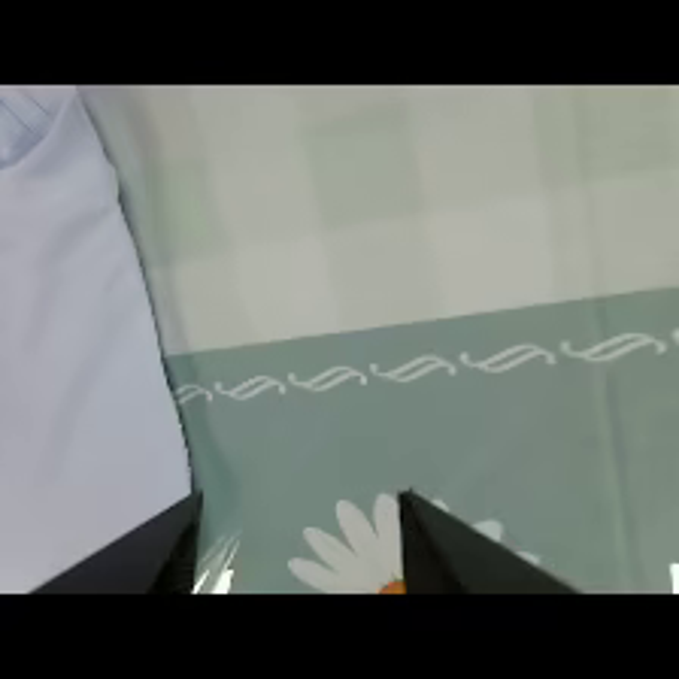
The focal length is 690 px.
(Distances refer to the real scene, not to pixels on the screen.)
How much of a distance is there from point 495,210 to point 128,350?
0.553 ft

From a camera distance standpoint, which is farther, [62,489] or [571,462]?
[62,489]

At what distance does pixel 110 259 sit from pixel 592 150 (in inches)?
7.60

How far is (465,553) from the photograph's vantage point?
150 mm

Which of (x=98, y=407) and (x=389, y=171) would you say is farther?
(x=98, y=407)

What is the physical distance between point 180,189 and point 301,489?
0.136 meters

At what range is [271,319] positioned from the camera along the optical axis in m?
0.283

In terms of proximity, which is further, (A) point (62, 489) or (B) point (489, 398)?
(A) point (62, 489)

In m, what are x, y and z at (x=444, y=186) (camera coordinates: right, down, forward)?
(0.052, -0.067, 0.243)

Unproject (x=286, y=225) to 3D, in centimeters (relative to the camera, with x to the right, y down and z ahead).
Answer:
(-0.3, -5.9, 26.8)

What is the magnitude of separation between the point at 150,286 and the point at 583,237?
17.2 cm

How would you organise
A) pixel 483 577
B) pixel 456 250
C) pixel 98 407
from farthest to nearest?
1. pixel 98 407
2. pixel 456 250
3. pixel 483 577

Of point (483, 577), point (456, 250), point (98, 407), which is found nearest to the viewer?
point (483, 577)

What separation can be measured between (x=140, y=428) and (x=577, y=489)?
191mm

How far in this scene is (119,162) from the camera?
0.284 meters

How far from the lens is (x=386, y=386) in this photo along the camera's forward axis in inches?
10.76

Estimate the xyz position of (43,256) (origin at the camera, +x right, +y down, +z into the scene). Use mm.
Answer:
(-113, -55, 313)

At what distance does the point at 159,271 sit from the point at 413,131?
11.9 cm

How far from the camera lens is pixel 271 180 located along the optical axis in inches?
10.41

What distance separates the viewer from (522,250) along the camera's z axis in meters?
0.240

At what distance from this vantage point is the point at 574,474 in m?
0.257

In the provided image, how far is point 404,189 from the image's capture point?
24.8 cm

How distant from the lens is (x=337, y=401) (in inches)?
11.15
